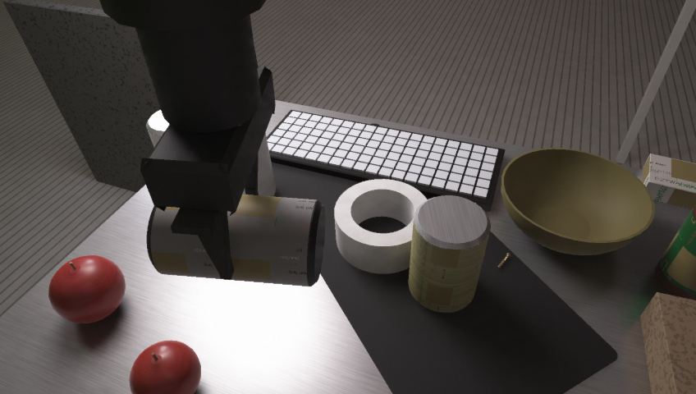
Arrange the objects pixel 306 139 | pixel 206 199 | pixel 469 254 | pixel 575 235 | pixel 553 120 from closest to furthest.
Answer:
pixel 206 199 → pixel 469 254 → pixel 575 235 → pixel 306 139 → pixel 553 120

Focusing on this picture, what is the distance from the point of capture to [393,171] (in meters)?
0.660

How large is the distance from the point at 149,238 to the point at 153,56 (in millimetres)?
147

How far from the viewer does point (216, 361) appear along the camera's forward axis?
469mm

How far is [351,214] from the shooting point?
569 mm

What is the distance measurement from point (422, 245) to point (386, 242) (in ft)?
0.240

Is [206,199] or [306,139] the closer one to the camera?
[206,199]

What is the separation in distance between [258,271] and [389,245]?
0.210 metres

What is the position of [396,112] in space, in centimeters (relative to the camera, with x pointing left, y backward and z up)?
(-24.4, -236.2, 42.8)

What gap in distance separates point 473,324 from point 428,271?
3.32 inches

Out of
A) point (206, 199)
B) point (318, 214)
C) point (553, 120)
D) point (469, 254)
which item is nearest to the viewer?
point (206, 199)

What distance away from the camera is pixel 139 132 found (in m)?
1.690

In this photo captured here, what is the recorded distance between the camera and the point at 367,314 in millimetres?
502

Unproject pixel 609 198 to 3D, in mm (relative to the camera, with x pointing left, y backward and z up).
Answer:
(-332, -589, -2)

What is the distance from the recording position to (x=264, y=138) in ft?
1.920

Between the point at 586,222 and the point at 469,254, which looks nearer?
the point at 469,254

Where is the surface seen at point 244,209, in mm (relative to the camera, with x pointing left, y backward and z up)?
(75, -334, -9)

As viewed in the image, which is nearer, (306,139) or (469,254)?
(469,254)

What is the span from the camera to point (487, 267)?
21.43 inches

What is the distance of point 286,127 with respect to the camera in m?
0.748

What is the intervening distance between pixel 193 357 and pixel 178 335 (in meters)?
0.075

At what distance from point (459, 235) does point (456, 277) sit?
0.153 feet

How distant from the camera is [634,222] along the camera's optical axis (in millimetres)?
544
